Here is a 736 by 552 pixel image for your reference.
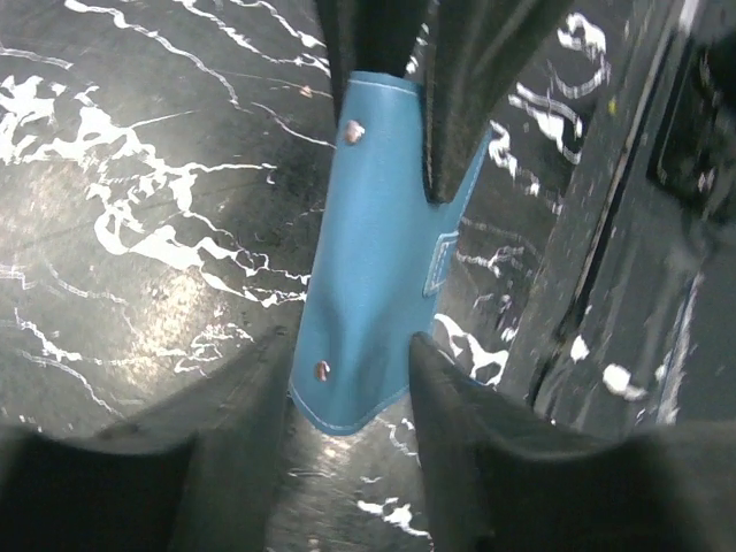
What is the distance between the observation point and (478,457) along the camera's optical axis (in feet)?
0.200

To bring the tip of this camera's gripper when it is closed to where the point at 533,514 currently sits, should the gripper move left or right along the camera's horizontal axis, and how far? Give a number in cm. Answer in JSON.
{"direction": "right", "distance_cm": 2.4}

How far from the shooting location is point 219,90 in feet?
0.847

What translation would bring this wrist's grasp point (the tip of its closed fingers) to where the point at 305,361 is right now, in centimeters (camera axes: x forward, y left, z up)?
(0.3, 1.3, -0.7)

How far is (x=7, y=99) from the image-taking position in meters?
0.229

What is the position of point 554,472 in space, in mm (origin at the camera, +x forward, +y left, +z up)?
(44, -16, -17)

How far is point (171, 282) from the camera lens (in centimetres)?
23.2

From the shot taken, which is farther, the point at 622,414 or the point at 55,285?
the point at 622,414

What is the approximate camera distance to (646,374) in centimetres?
29.5

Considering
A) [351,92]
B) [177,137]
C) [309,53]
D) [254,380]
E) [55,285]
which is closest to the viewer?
[254,380]

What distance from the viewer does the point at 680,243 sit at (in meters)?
0.320

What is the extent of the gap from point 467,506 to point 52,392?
0.208 m

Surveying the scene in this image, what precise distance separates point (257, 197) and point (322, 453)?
5.12 inches

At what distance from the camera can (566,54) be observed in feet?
1.075

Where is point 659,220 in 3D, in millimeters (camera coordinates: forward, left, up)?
(321, -186, 36)

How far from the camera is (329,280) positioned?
142mm

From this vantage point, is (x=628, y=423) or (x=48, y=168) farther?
(x=628, y=423)

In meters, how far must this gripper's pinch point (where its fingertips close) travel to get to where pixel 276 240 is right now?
0.114

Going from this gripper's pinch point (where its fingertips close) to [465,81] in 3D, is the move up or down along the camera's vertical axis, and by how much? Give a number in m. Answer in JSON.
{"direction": "up", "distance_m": 0.067}

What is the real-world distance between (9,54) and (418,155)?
223 mm

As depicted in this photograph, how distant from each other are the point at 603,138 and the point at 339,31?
0.813 feet

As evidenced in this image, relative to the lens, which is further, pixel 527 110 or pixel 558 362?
pixel 527 110

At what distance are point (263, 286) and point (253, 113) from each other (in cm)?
9.3

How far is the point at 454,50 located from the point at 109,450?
0.361ft

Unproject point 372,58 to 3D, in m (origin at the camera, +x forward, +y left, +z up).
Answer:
(0.140, -0.001, 0.061)

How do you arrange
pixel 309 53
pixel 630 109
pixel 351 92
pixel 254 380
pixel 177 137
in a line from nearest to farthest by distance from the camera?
pixel 254 380 → pixel 351 92 → pixel 177 137 → pixel 309 53 → pixel 630 109

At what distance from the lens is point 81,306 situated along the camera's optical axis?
0.219 meters
